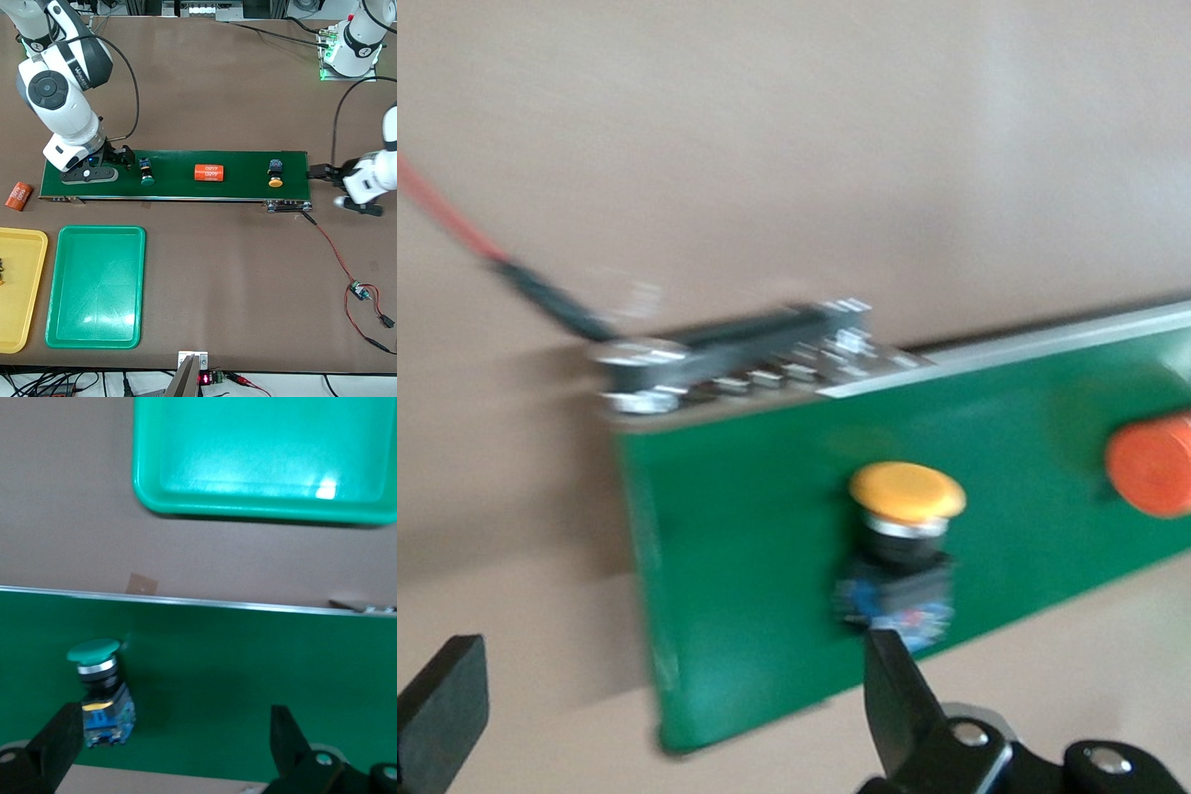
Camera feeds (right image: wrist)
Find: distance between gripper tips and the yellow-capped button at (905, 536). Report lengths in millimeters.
Approx. 136 mm.
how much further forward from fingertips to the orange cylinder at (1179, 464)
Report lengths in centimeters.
Approx. 14.9 cm.
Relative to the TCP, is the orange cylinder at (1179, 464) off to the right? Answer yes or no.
Yes.
